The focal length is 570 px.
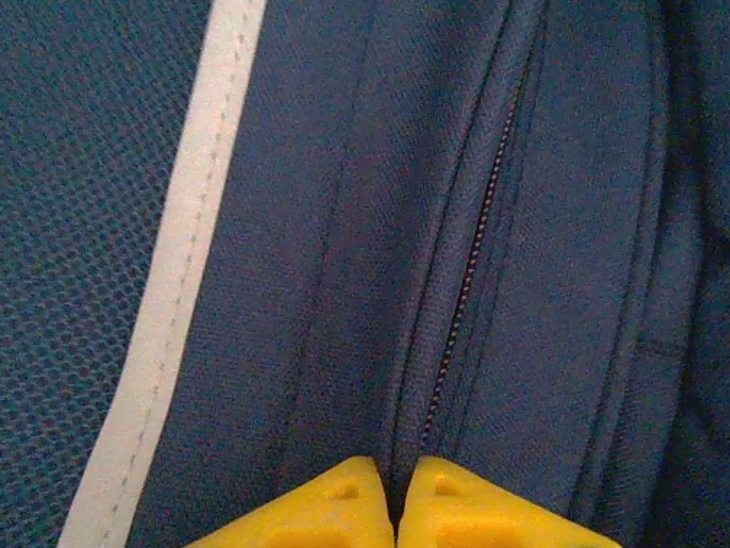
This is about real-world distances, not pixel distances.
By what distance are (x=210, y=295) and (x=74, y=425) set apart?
34 millimetres

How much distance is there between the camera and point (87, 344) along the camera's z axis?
0.11 m

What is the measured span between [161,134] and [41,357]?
2.00 inches

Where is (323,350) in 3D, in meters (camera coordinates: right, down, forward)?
(-0.008, 0.015, 0.112)

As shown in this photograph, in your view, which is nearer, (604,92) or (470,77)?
(470,77)

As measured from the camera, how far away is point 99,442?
0.347 ft

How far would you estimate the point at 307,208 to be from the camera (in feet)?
0.38

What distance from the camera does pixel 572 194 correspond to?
0.14m

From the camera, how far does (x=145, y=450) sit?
0.347ft

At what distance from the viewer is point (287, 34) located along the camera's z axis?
0.386ft

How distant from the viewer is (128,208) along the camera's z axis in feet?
0.39

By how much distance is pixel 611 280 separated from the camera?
133 millimetres

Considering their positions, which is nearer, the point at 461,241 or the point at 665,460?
the point at 461,241

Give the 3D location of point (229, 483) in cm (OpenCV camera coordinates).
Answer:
(-2.6, 4.0, 10.9)

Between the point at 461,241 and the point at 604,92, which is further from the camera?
the point at 604,92

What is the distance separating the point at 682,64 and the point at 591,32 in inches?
1.27

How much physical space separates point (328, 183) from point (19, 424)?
0.239 feet

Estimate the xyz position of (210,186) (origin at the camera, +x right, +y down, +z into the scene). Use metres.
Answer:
(-0.030, -0.017, 0.112)

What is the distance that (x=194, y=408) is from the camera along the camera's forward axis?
0.356 feet

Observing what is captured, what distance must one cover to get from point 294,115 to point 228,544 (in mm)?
81

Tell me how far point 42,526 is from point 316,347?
2.25 inches
